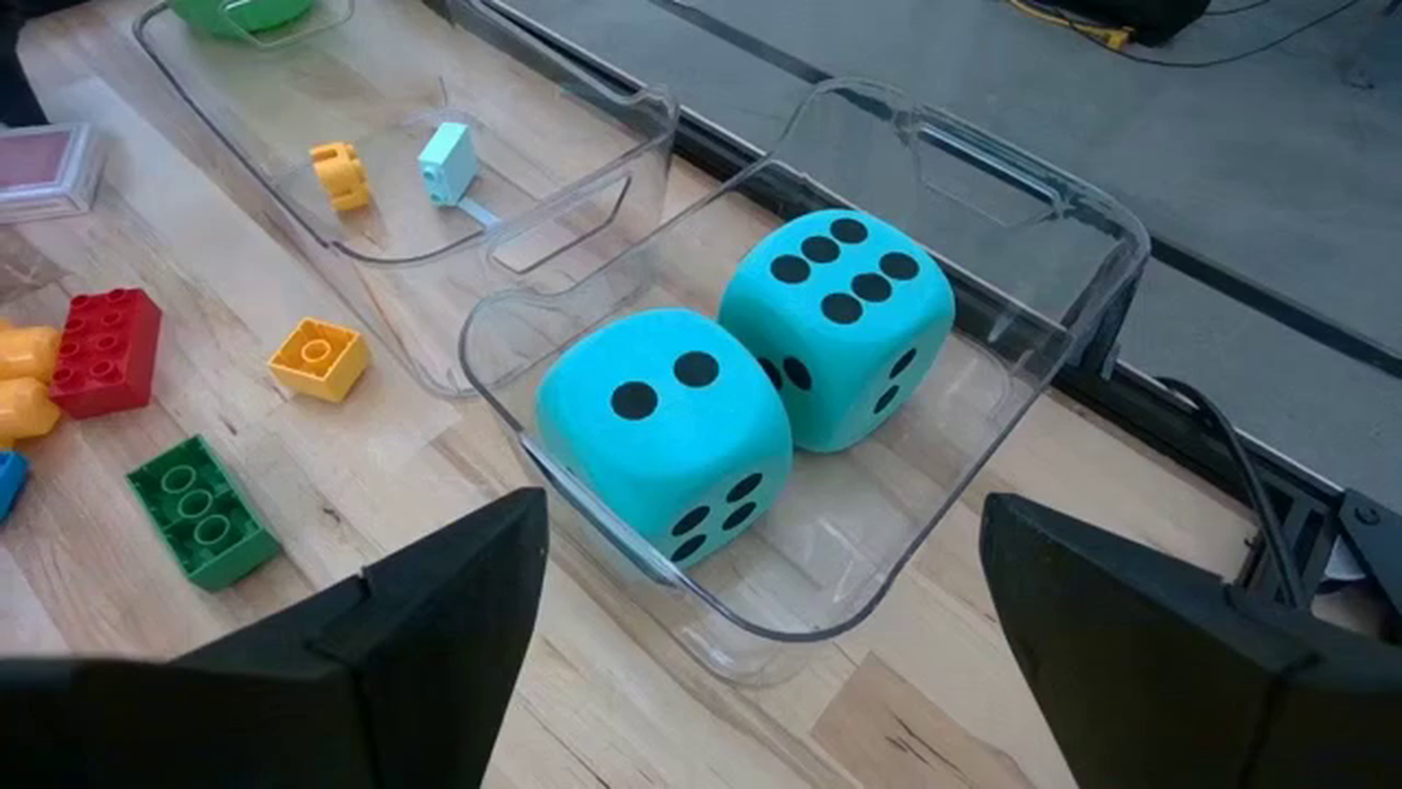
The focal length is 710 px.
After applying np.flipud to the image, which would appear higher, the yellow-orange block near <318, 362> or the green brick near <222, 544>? The green brick.
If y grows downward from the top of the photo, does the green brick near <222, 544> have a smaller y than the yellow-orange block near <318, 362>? No.
